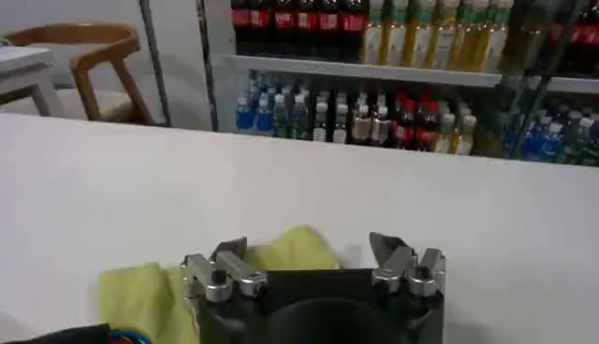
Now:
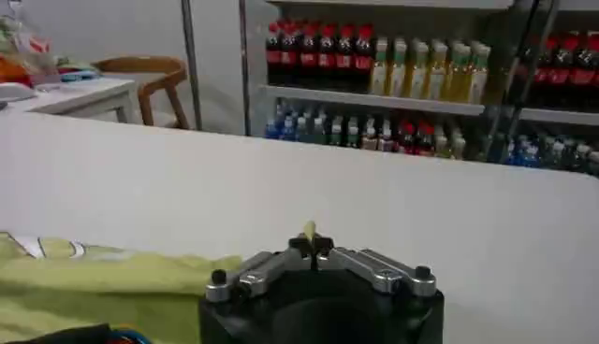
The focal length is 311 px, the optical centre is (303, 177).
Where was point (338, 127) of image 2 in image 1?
[324, 105]
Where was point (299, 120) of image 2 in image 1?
[277, 97]
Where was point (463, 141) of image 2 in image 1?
[473, 119]
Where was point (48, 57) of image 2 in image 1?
out of view
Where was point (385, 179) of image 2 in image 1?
[413, 205]
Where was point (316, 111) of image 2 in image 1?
[297, 86]
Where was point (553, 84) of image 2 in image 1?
[589, 45]
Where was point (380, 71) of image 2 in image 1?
[375, 34]
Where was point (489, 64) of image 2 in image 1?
[510, 22]
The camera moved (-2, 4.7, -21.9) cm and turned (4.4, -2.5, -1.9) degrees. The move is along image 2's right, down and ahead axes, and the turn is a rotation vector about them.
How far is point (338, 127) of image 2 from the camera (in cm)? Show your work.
In image 1: (324, 105)
Lens distortion: small
Corrected for the turn = (324, 105) rotated by (-4.4, 2.5, 1.9) degrees = (339, 130)
Shift in y = 130 - 127 = 3 px, too small to triangulate
Depth ≈ 133.5 cm
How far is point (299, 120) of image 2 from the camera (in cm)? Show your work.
In image 1: (277, 97)
Lens distortion: small
Corrected for the turn = (277, 97) rotated by (-4.4, 2.5, 1.9) degrees = (293, 122)
Shift in x = 293 - 299 = -6 px, too small to triangulate
Depth ≈ 134.2 cm
